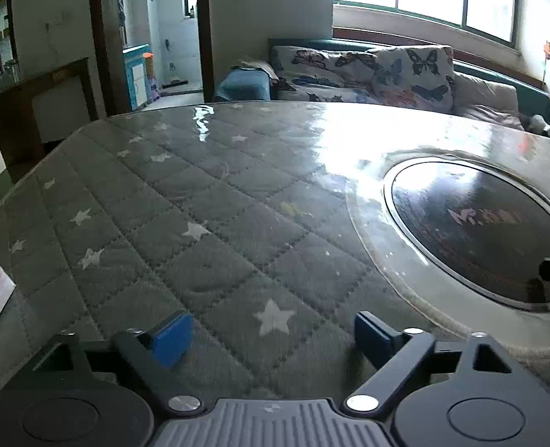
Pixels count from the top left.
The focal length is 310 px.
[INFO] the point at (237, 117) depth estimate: 45.5 cm
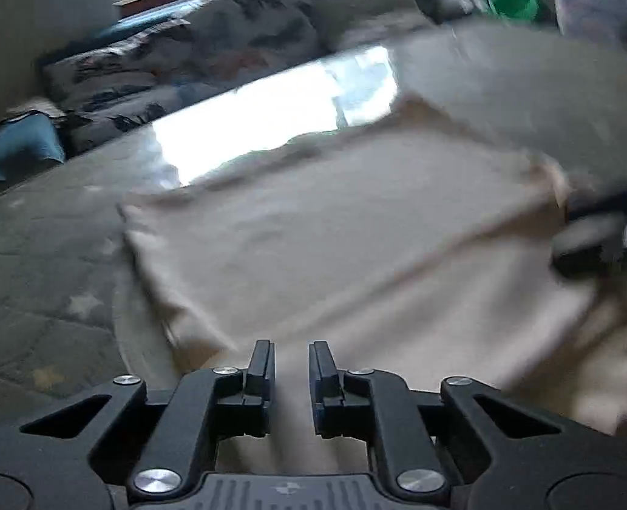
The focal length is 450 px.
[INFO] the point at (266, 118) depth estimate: 44.6 cm
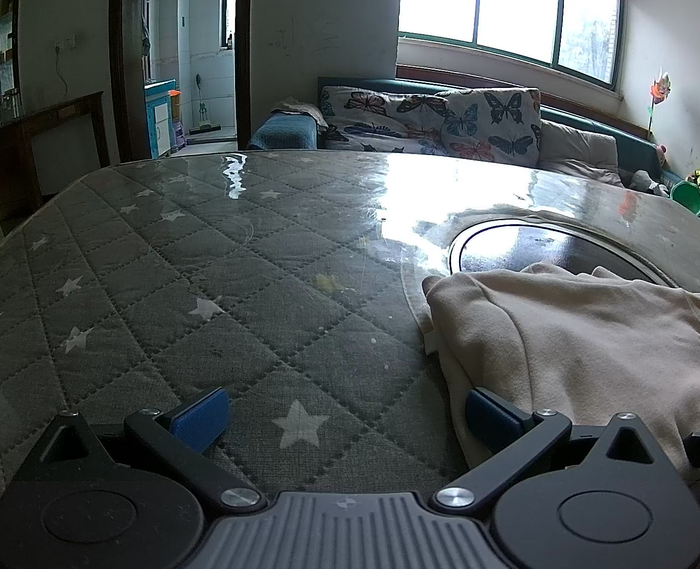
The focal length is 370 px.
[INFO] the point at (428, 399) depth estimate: 16.6 cm
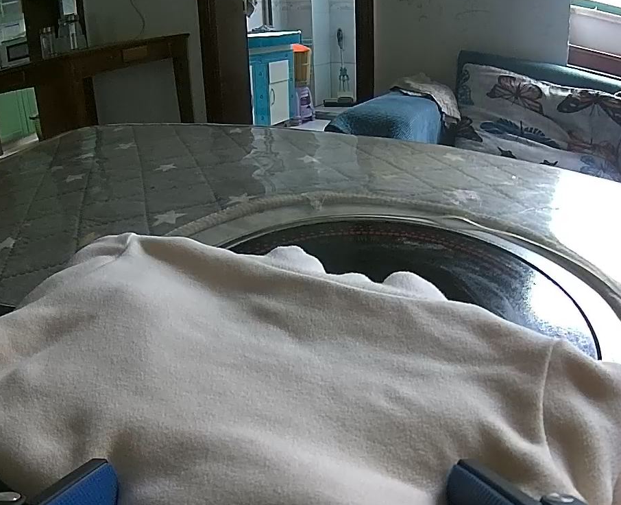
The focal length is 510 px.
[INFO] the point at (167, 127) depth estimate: 68.5 cm
